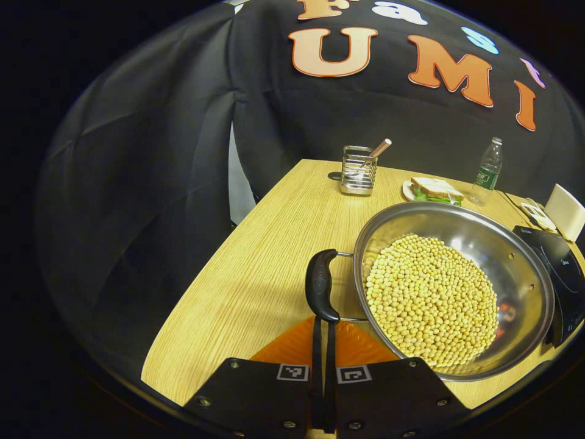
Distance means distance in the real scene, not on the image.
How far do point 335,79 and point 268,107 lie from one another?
290mm

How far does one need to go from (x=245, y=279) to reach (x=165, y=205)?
1.623 feet

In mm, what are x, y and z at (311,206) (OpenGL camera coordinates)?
(36, 28, -362)

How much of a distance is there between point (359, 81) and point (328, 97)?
13.4 centimetres

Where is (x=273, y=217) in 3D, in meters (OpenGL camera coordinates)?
(-0.033, 0.003, -0.330)

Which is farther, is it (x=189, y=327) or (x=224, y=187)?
(x=224, y=187)

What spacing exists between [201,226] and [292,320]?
58.7 cm

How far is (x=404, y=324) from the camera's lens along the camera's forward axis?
145 millimetres

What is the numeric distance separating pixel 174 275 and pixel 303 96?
2.904ft

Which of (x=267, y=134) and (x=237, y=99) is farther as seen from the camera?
(x=267, y=134)

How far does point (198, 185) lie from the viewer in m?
0.602

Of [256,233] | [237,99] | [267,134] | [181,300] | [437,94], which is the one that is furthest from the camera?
[267,134]

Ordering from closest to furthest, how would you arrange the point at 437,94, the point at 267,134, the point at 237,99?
1. the point at 437,94
2. the point at 237,99
3. the point at 267,134

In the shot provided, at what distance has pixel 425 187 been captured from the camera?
13.76 inches

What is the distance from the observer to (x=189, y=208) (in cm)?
60.1

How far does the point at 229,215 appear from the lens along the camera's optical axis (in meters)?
0.742

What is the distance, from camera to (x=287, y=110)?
0.656 metres

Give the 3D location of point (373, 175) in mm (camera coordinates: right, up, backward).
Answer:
(169, 108, -376)

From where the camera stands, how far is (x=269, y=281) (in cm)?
21.9

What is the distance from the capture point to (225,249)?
264 millimetres

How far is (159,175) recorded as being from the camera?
1.618 ft

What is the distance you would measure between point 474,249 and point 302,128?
715 mm

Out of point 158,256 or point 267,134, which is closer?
point 158,256
